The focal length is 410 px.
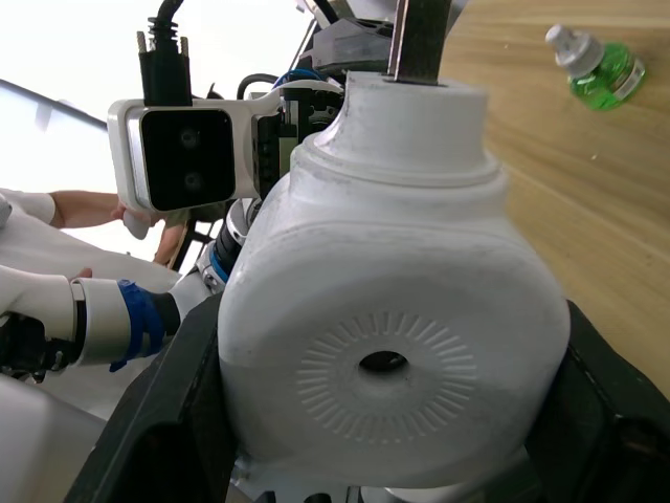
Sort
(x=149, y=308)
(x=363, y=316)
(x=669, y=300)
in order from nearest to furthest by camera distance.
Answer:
(x=363, y=316) → (x=669, y=300) → (x=149, y=308)

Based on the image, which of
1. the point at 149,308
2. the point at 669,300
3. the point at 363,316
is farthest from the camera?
the point at 149,308

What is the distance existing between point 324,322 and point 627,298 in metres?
0.288

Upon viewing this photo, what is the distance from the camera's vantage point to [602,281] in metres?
0.289

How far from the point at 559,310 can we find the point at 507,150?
1.343 ft

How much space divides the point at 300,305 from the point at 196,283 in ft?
1.001

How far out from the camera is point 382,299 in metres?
0.060

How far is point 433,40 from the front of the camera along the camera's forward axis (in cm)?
6.5

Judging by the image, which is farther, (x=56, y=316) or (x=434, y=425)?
(x=56, y=316)

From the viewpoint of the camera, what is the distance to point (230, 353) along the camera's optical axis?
0.214ft

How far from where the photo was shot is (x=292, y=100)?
0.200 m

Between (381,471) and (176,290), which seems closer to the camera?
(381,471)

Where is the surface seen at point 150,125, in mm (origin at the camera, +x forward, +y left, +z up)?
(167, 76, 52)

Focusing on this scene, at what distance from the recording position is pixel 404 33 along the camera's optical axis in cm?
6.4

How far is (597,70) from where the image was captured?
12.64 inches

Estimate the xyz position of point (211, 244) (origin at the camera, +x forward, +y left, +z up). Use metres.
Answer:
(0.349, 0.105, 0.005)

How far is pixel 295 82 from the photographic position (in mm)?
205

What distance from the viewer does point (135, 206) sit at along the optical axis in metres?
0.180

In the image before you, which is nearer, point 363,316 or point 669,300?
point 363,316

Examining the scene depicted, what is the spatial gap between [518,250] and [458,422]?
0.033 metres

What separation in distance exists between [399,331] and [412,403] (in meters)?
0.016

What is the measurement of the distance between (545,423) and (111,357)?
1.036 feet

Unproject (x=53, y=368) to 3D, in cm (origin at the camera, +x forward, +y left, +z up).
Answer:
(27.7, 19.3, -8.0)
